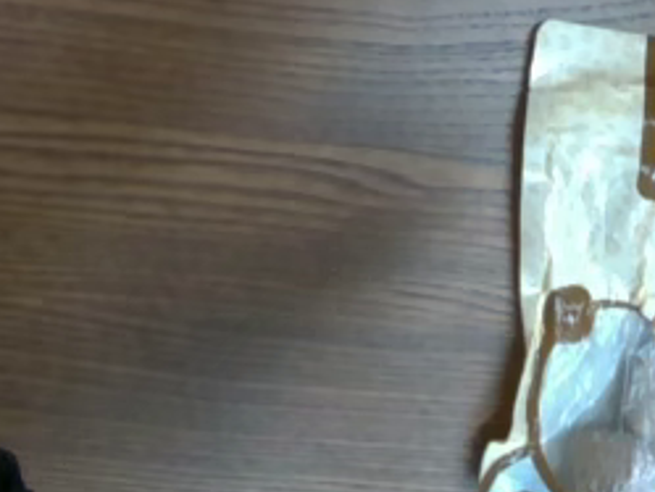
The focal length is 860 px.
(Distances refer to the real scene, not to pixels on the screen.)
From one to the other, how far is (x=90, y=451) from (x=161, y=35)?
165mm

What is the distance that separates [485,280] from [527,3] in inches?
4.34

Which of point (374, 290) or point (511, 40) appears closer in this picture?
point (511, 40)

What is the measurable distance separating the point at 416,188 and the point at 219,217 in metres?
0.077

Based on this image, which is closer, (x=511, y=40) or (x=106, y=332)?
(x=511, y=40)

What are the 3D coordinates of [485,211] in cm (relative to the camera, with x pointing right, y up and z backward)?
(6.3, 1.4, -33.5)

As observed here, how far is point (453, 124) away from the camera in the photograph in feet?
1.080

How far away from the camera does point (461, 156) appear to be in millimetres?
331

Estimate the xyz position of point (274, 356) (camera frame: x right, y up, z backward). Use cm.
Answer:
(-1.9, -4.3, -35.0)

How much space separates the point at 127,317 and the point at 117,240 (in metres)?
0.030

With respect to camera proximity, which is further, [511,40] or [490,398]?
[490,398]

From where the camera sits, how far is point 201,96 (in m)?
0.332

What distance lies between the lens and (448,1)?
1.052 feet

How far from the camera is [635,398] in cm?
32.3

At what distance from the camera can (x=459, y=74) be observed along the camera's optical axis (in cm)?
32.6

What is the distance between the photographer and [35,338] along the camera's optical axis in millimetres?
353

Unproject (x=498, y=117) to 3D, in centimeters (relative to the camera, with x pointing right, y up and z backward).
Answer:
(6.7, 5.0, -32.8)

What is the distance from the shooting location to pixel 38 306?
1.150 ft

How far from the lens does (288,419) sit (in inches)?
13.97

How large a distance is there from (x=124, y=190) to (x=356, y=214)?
8.8 centimetres

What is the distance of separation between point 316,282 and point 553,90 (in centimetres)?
11.9
